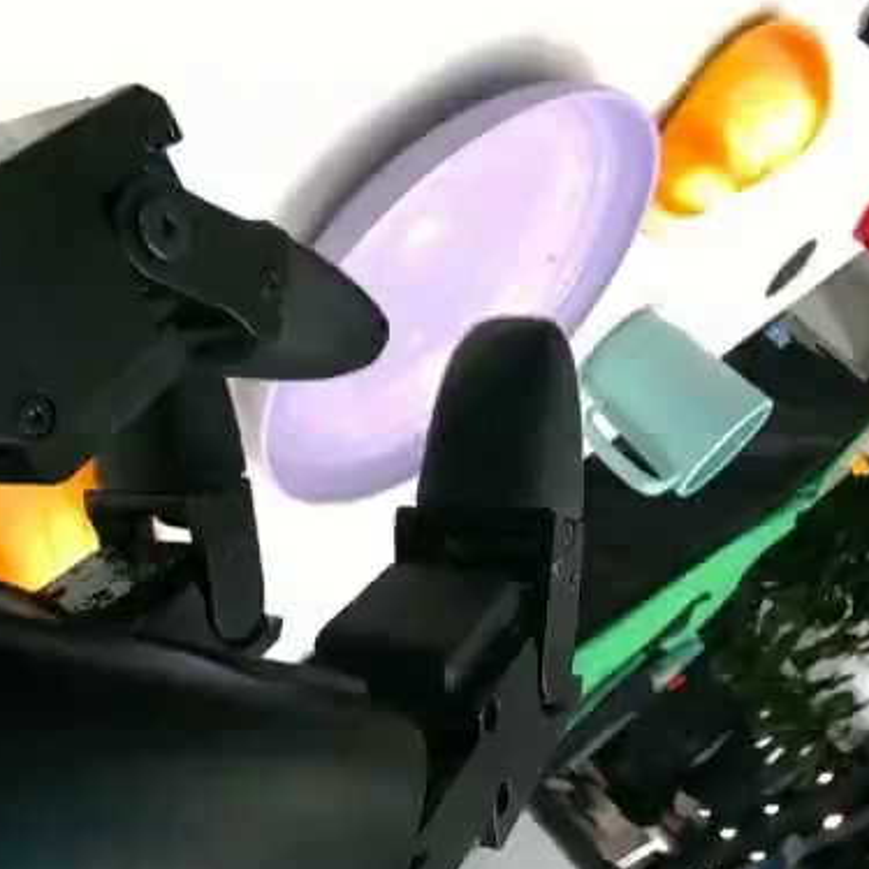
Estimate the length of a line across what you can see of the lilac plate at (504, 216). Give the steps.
Physical span: about 17.2 cm
Edge pixels: (265, 443), (637, 104)
Span in pixels = sqrt((637 - 265)^2 + (443 - 104)^2) = 503 px
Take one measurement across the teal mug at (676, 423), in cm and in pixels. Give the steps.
Physical span: about 10.7 cm
Edge pixels: (591, 355), (727, 464)
Span in pixels = sqrt((727 - 591)^2 + (464 - 355)^2) = 174 px
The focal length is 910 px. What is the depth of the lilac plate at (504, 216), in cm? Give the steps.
Distance = focal length * physical span / span in pixels = 910 * 17.2 / 503 = 31.1 cm
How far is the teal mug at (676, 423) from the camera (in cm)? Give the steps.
Distance = focal length * physical span / span in pixels = 910 * 10.7 / 174 = 56.0 cm
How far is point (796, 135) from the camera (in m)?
0.384
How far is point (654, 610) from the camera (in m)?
1.036
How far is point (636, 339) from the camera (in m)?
0.536
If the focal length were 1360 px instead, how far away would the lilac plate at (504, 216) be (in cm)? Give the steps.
Distance = focal length * physical span / span in pixels = 1360 * 17.2 / 503 = 46.5 cm
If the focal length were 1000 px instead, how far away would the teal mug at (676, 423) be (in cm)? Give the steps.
Distance = focal length * physical span / span in pixels = 1000 * 10.7 / 174 = 61.5 cm
